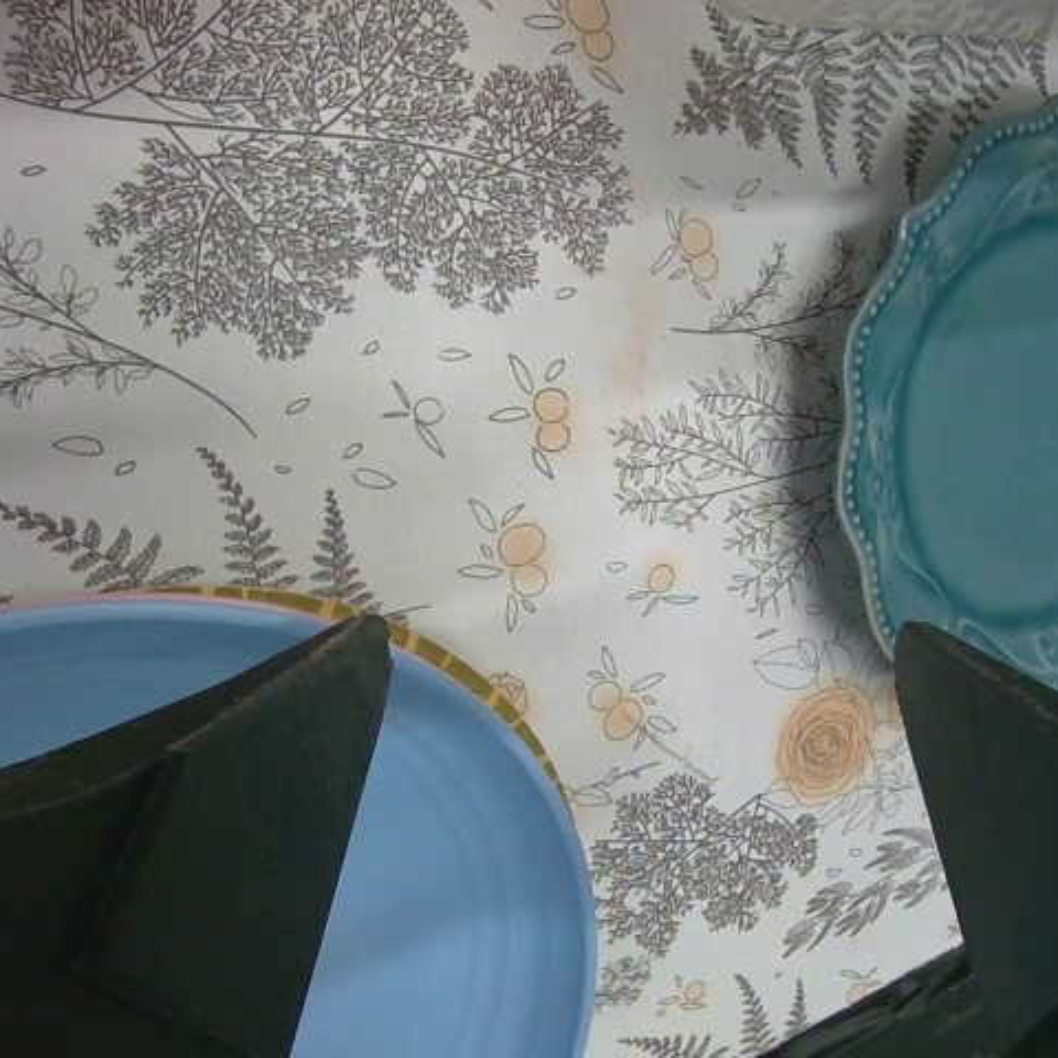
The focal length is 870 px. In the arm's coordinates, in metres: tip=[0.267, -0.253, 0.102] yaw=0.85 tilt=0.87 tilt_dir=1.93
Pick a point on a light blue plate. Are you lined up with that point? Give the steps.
Light blue plate: pixel (457, 953)
Going straight down, the gripper lands at: (485, 567)
Offset right in the image ≈ -0.017 m
Offset up in the image ≈ -0.090 m
Image right, in the arm's axes = (cos(yaw), sin(yaw)) = (cos(0.85), sin(0.85)) = (0.660, 0.751)
Image up, in the arm's axes = (-sin(yaw), cos(yaw)) = (-0.751, 0.660)
Move = offset right × image right + offset up × image up = -0.017 × (0.660, 0.751) + (-0.090) × (-0.751, 0.660) = (0.056, -0.072) m
New position = tip + move = (0.267, -0.253) + (0.056, -0.072) = (0.323, -0.325) m
Distance to move = √(0.056² + (-0.072)²) = 0.091 m
Lined up (within 0.02 m)? 0.091 ≥ 0.02, so no
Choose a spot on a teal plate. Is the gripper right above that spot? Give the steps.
Teal plate: pixel (1054, 347)
Going straight down, the gripper lands at: (485, 567)
Offset right in the image ≈ 0.194 m
Offset up in the image ≈ 0.063 m
Image right, in the arm's axes = (cos(yaw), sin(yaw)) = (cos(0.85), sin(0.85)) = (0.660, 0.751)
Image up, in the arm's axes = (-sin(yaw), cos(yaw)) = (-0.751, 0.660)
Move = offset right × image right + offset up × image up = 0.194 × (0.660, 0.751) + 0.063 × (-0.751, 0.660) = (0.081, 0.187) m
New position = tip + move = (0.267, -0.253) + (0.081, 0.187) = (0.348, -0.066) m
Distance to move = √(0.081² + 0.187²) = 0.204 m
Lined up (within 0.02 m)? 0.204 ≥ 0.02, so no
